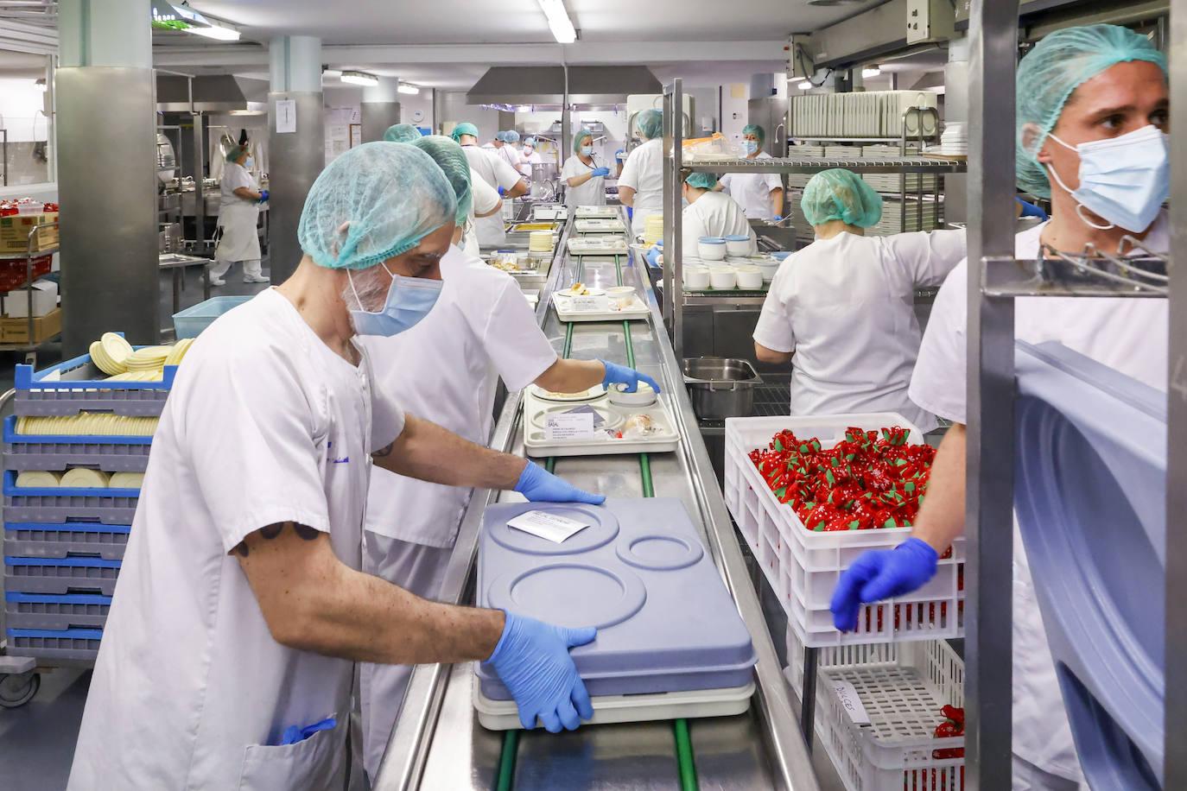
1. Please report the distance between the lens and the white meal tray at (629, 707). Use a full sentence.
The camera sees the white meal tray at (629, 707) at a depth of 5.4 ft.
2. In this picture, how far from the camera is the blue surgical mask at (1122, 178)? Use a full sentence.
The range from the camera to the blue surgical mask at (1122, 178) is 5.5 ft.
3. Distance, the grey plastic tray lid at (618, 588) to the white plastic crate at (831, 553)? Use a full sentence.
The vector from the grey plastic tray lid at (618, 588) to the white plastic crate at (831, 553) has a length of 0.9 ft.
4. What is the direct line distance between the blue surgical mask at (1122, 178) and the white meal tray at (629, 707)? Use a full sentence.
The blue surgical mask at (1122, 178) and the white meal tray at (629, 707) sit about 2.9 ft from each other.
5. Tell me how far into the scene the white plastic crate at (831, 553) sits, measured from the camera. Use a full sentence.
In camera coordinates, the white plastic crate at (831, 553) has a depth of 6.0 ft.
